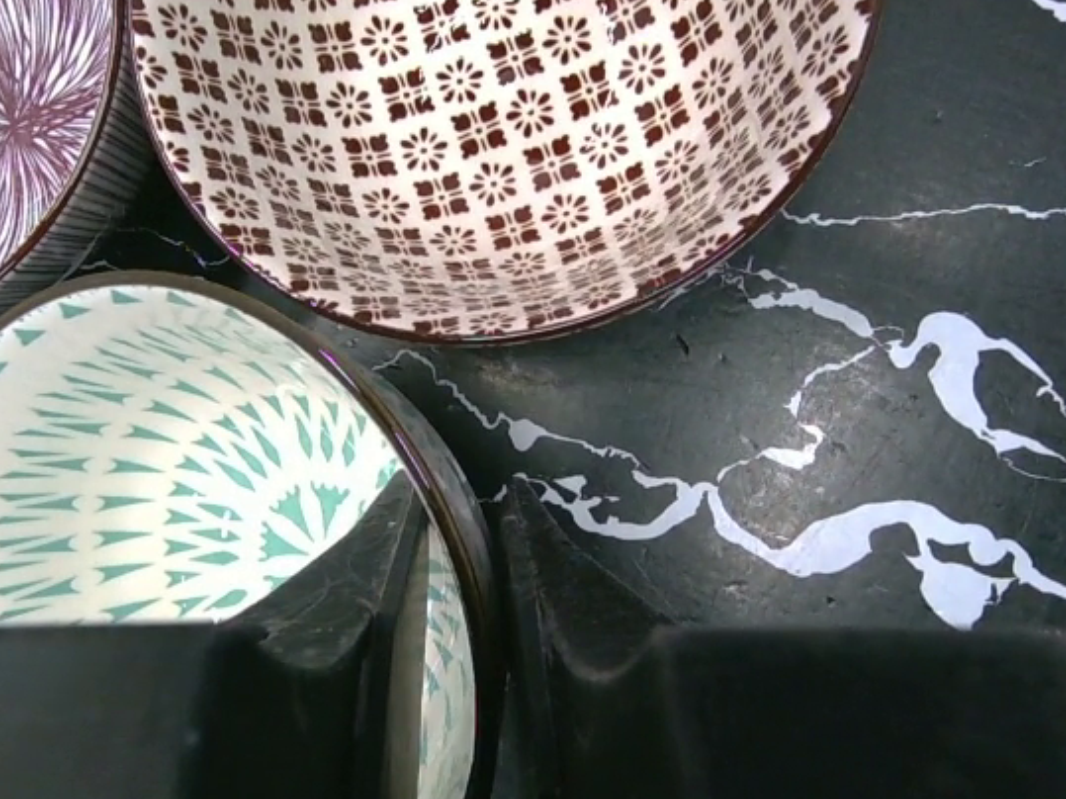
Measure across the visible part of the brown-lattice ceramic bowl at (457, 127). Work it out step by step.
True size ≈ 10.3 cm
Edge pixels: (153, 129), (831, 129)
Size in the image = 831 - 153 = 678 px
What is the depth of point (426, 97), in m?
0.166
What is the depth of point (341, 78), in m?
0.162
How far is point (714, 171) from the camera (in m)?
0.133
